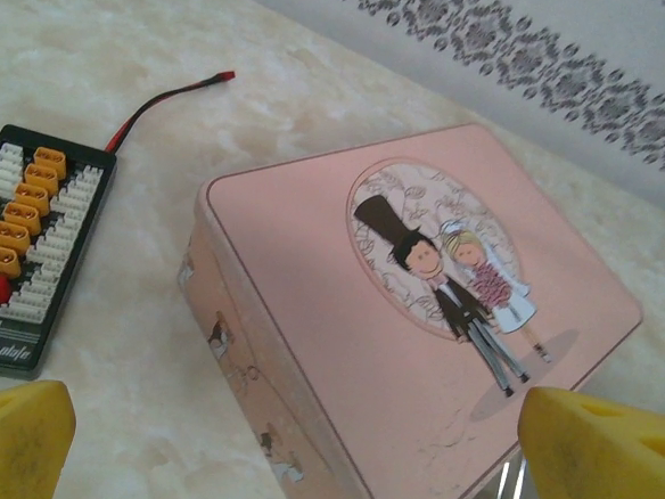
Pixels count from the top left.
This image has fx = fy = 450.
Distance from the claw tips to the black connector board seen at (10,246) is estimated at 21 centimeters.
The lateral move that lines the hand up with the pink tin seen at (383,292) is 4 centimeters to the right.
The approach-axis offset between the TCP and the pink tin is 12 centimeters.
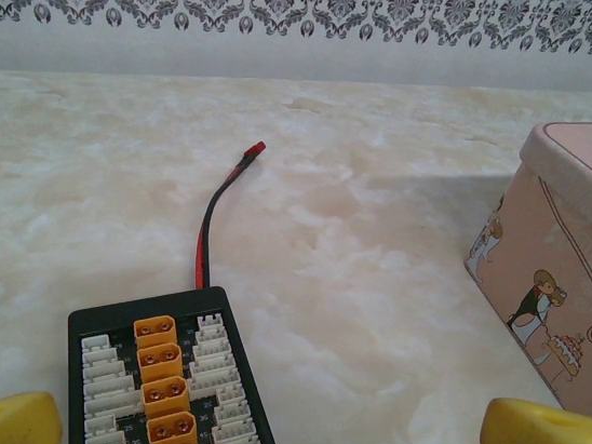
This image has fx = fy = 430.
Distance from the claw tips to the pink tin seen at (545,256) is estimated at 16 centimeters.
